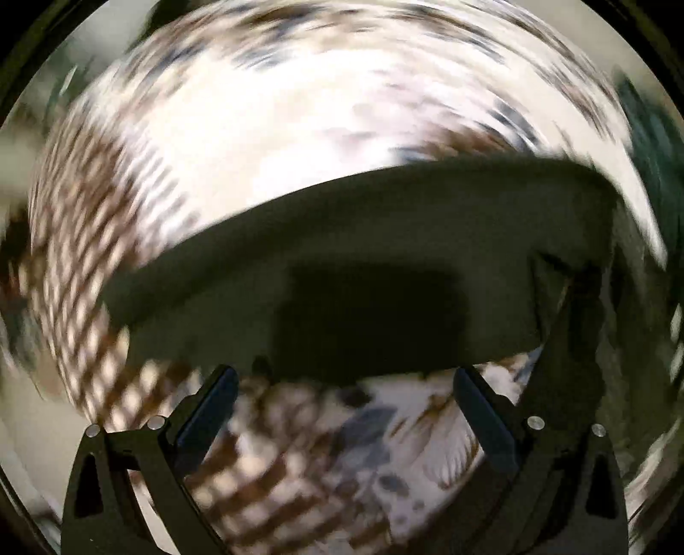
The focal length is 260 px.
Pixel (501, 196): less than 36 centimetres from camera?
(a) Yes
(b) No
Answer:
a
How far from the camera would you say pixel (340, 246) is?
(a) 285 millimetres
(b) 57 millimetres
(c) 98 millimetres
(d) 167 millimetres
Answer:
d
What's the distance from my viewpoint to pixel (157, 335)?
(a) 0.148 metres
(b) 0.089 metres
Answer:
a
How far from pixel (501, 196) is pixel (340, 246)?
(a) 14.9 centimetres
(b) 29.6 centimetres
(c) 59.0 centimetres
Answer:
a
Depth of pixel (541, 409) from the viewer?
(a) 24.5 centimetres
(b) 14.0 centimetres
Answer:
b
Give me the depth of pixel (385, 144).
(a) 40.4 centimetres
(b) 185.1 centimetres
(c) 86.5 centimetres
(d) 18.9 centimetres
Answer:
d
